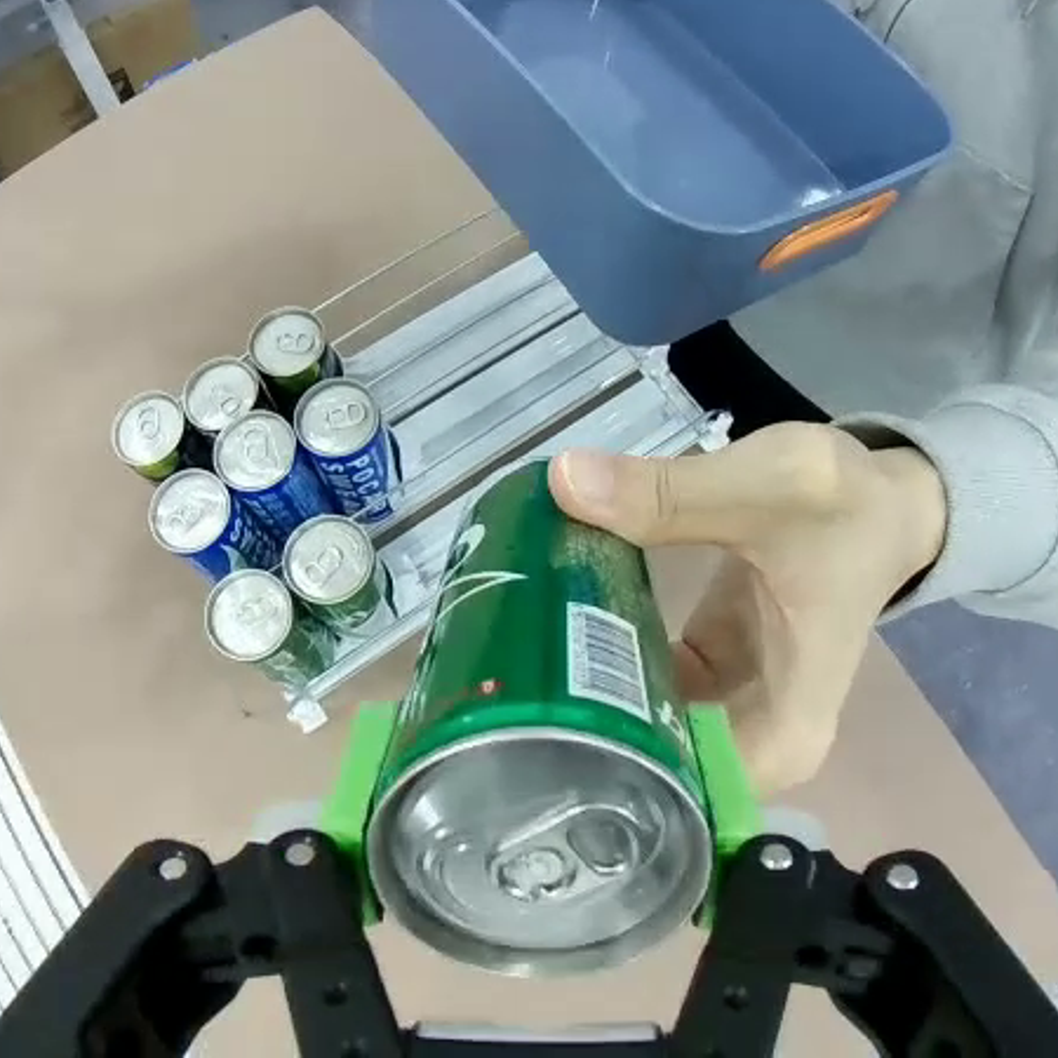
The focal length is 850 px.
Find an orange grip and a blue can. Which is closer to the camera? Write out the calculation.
Orange grip: at (840, 224), depth ≈ 33.7 cm
Blue can: at (276, 483), depth ≈ 48.1 cm
Depths: 33.7 < 48.1
Closer: orange grip
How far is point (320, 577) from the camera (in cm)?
46.2
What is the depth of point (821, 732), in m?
0.22
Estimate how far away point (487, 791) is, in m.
0.11
